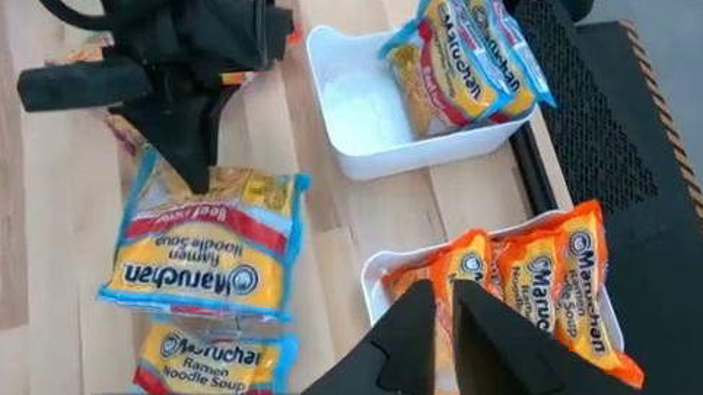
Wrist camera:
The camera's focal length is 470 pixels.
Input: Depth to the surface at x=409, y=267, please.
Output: 0.425 metres
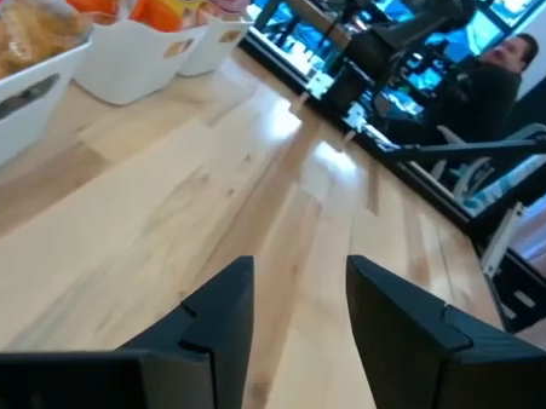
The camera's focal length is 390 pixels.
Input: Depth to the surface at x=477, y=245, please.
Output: 0.727 metres
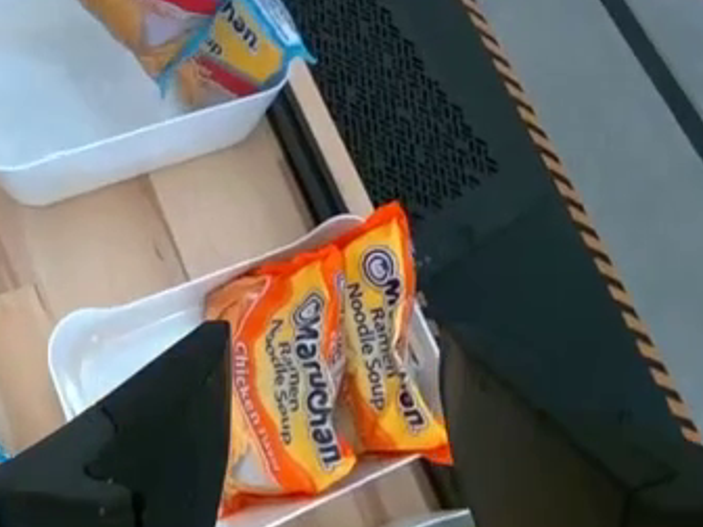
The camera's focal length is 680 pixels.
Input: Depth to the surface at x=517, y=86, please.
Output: 1.678 metres
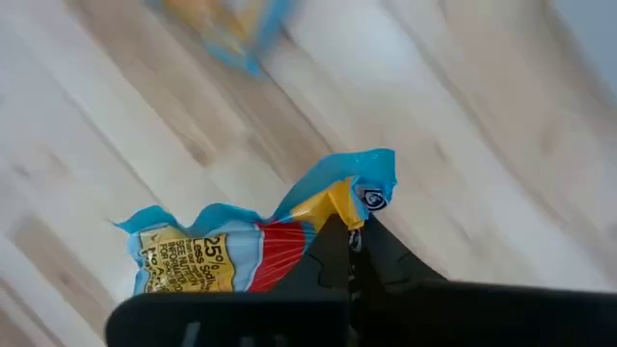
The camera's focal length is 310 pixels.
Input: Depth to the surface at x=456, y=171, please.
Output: 0.196 metres
